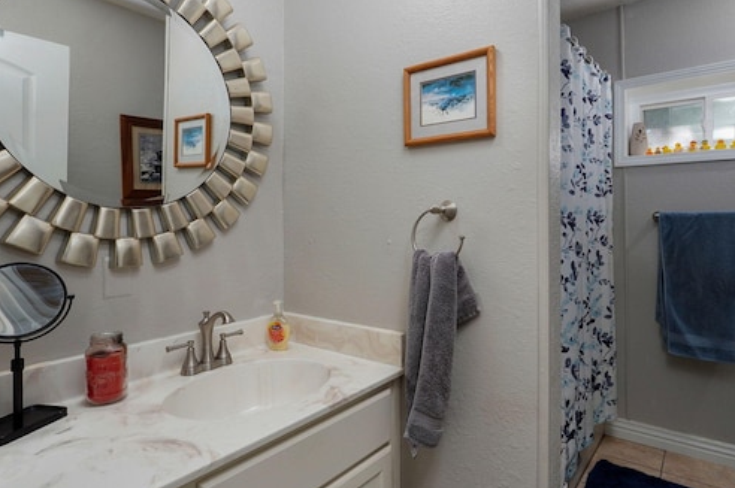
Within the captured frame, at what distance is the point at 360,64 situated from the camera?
1.42 m

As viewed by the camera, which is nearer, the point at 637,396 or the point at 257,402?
the point at 257,402

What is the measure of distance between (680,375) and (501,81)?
6.66ft

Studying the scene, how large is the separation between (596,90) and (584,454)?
1864mm

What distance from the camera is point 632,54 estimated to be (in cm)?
222

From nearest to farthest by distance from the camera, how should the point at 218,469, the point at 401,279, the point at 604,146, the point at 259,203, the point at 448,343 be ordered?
the point at 218,469, the point at 448,343, the point at 401,279, the point at 259,203, the point at 604,146

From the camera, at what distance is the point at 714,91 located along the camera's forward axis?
2133 mm

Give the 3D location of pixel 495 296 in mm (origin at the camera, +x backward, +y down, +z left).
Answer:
(-1159, 146, -363)

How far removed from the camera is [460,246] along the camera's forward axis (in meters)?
1.20

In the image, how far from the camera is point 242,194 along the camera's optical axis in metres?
1.52

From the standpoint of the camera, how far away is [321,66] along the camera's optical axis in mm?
1522

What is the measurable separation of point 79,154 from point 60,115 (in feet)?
0.34

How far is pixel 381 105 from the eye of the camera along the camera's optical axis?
1.37m

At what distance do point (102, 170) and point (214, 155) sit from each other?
1.04ft

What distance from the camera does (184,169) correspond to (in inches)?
54.3

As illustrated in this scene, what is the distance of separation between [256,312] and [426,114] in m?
0.94

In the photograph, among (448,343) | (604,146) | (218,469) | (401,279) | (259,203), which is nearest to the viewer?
(218,469)

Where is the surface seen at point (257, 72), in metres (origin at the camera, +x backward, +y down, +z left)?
(-1.52, -0.62, 0.39)

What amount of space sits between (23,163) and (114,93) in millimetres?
301

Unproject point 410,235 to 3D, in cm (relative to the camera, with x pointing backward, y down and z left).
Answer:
(-132, -3, -14)

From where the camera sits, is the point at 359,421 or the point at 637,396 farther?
the point at 637,396

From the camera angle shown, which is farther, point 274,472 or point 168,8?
point 168,8

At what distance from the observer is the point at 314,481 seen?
106 centimetres
